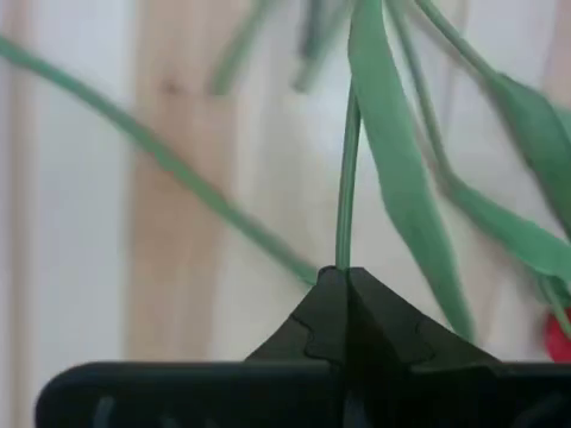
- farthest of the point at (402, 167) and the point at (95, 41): point at (95, 41)
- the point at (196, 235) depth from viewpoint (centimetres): 16.4
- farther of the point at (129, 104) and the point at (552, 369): point at (129, 104)
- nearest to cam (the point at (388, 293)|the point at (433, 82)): point at (388, 293)
